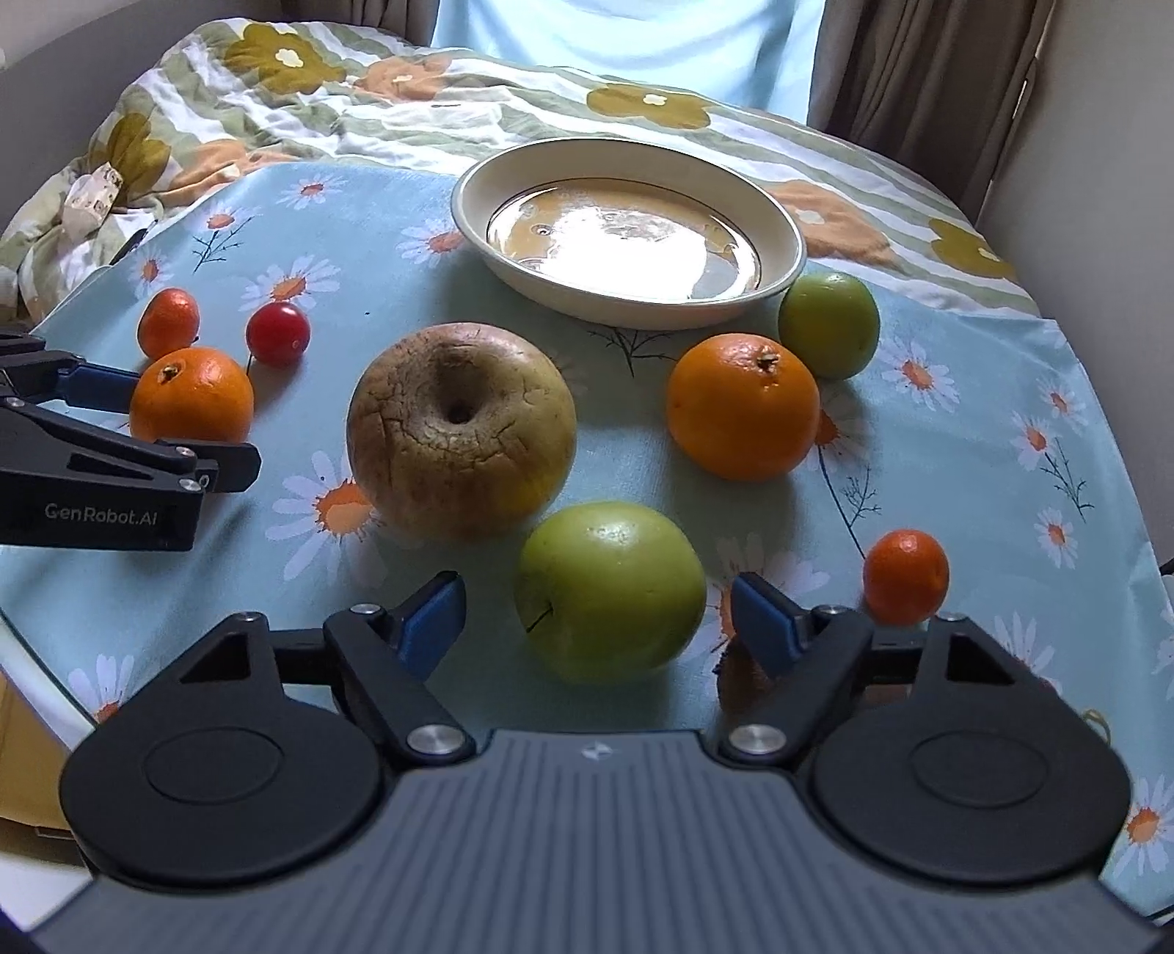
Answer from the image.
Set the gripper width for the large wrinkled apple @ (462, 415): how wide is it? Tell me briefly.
roughly 2.7 inches

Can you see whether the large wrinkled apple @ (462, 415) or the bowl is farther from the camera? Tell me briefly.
It would be the bowl.

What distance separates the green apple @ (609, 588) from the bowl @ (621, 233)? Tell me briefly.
9.5 inches or so.

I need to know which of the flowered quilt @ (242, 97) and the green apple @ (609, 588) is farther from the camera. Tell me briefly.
The flowered quilt, it's more distant.

